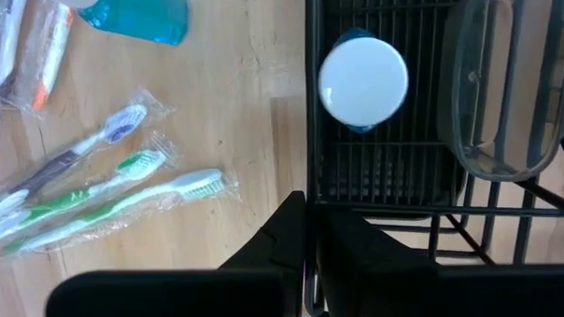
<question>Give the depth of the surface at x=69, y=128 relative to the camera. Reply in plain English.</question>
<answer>The surface at x=69, y=128 appears at a camera distance of 20.9 centimeters.</answer>
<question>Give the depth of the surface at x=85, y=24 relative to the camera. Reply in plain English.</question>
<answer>The surface at x=85, y=24 appears at a camera distance of 18.9 centimeters.</answer>
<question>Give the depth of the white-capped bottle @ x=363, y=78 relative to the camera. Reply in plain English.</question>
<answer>The white-capped bottle @ x=363, y=78 appears at a camera distance of 7.8 centimeters.</answer>
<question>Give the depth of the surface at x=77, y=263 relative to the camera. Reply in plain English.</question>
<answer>The surface at x=77, y=263 appears at a camera distance of 23.7 centimeters.</answer>
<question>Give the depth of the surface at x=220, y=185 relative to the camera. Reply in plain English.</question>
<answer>The surface at x=220, y=185 appears at a camera distance of 20.0 centimeters.</answer>
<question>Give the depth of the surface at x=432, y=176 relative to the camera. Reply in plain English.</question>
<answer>The surface at x=432, y=176 appears at a camera distance of 17.1 centimeters.</answer>
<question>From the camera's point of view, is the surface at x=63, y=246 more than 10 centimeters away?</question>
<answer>Yes.</answer>
